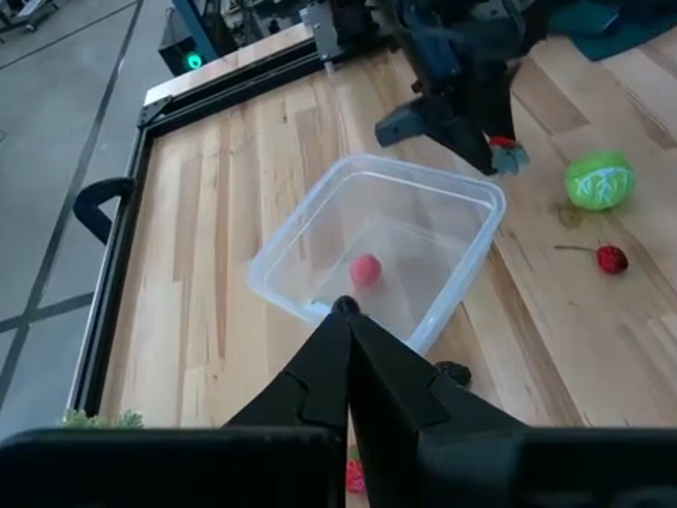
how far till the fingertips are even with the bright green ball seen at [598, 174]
about 26.3 cm
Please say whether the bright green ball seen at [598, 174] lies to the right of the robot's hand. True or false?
true
